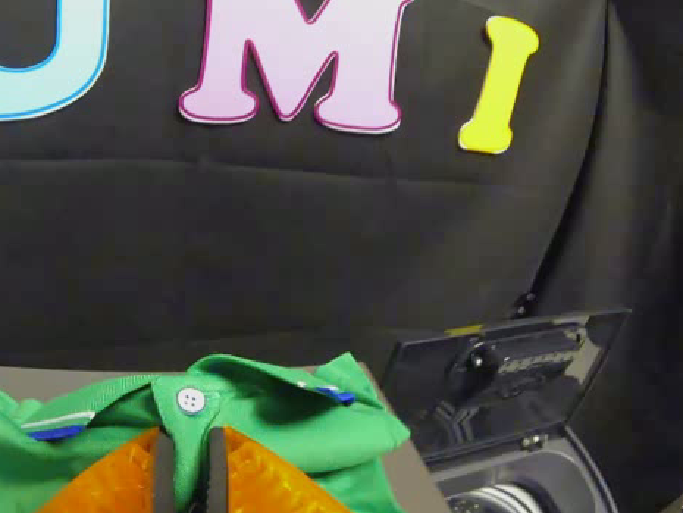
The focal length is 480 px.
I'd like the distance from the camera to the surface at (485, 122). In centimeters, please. 86
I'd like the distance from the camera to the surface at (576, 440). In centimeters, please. 62
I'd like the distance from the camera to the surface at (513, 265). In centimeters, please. 107
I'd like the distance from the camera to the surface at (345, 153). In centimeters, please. 76
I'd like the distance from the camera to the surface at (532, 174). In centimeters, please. 98
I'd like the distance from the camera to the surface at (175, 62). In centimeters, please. 58
